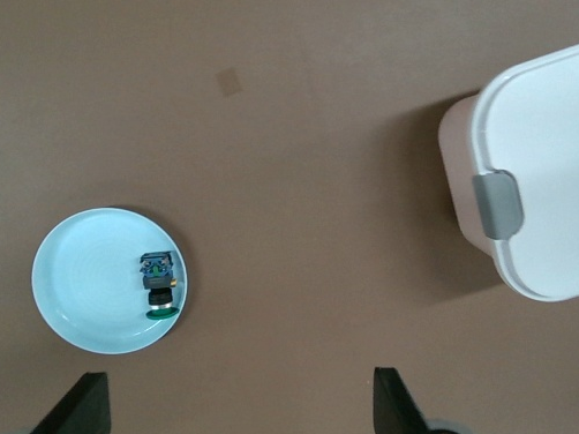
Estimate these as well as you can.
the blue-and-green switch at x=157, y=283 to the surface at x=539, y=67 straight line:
45.1 centimeters.
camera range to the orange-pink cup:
No orange-pink cup in this image.
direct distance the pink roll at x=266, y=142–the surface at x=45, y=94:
Pink roll not found.
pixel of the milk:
Not in view.
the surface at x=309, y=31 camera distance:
52.5 centimeters.
